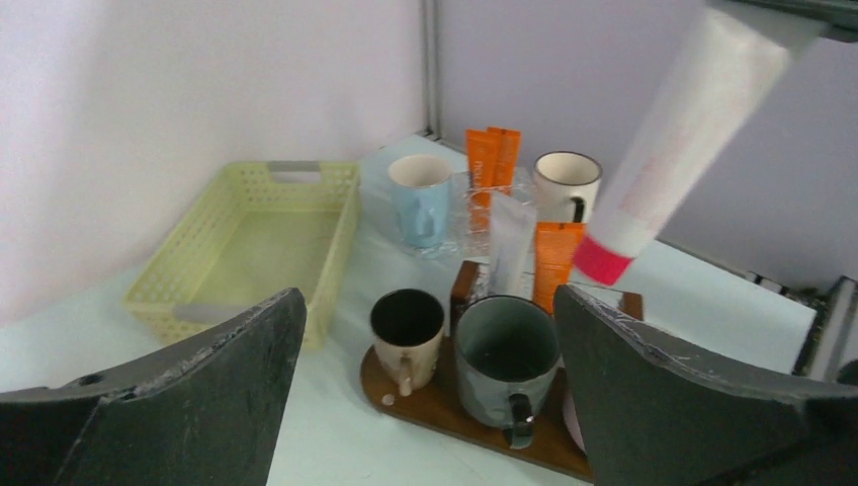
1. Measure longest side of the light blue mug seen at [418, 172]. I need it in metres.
0.13 m
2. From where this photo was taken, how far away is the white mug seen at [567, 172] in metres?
0.62 m
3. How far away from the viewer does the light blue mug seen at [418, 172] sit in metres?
0.60 m
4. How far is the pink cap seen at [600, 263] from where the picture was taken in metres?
0.23 m
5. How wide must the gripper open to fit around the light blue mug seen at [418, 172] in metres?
0.07 m
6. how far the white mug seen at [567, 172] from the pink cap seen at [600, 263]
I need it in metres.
0.43 m
